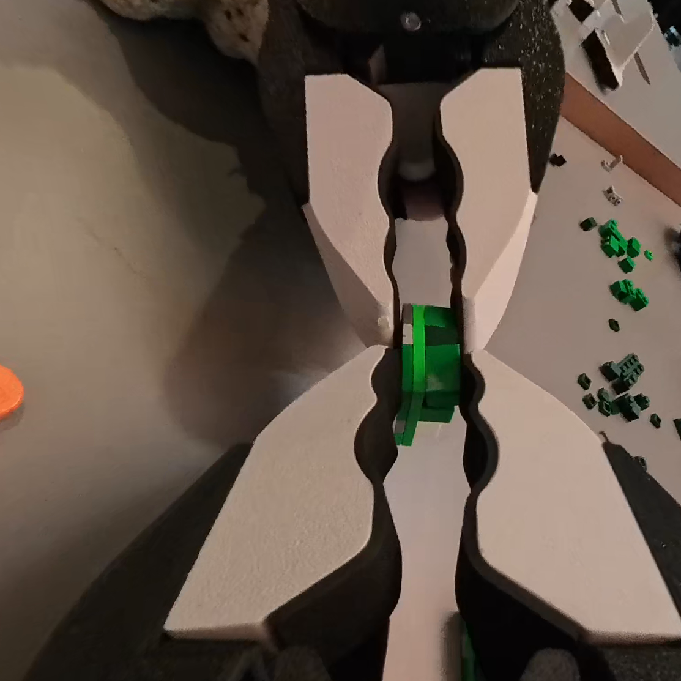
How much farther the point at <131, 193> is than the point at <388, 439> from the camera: 3.9 inches.
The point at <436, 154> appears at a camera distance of 6.4 inches.
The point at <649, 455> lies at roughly 11.3 inches from the camera.
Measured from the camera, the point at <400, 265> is 10.2 inches away.
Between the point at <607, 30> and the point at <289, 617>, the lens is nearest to the point at <289, 617>.
